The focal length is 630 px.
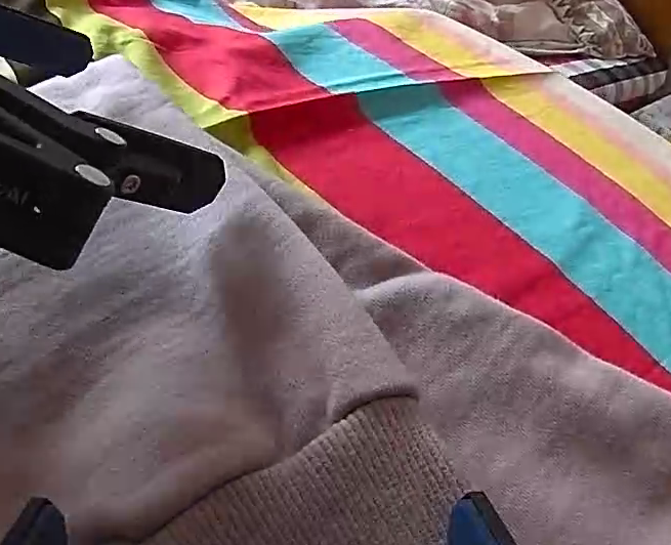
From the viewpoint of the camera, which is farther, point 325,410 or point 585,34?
point 585,34

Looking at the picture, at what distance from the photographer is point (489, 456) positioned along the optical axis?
0.166 meters

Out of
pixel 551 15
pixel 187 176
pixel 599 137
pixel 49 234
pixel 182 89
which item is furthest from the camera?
pixel 551 15

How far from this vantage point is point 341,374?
0.135 m

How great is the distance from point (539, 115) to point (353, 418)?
0.980 feet

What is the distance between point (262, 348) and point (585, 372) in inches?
3.99

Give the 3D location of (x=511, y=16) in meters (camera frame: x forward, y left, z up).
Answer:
(1.055, -0.326, 0.467)

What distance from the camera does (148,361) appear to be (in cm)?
14.6

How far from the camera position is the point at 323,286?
6.04 inches

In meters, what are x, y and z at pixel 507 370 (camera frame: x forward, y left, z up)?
(0.182, -0.052, -0.028)

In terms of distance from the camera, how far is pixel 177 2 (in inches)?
19.10

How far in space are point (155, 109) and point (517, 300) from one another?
0.154 metres

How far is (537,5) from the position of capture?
1.124 metres

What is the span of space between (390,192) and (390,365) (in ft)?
0.492

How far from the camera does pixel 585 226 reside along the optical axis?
0.286 m

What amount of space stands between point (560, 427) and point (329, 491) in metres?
0.085

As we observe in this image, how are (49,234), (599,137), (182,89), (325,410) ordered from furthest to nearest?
(599,137) → (182,89) → (325,410) → (49,234)

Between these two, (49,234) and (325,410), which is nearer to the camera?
(49,234)

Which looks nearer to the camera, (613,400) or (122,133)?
(122,133)

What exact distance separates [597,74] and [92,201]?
3.766 feet

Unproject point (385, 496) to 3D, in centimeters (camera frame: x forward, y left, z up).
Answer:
(12.0, -1.1, -4.4)

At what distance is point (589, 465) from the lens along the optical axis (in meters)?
0.166

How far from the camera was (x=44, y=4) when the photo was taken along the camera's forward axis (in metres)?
0.359
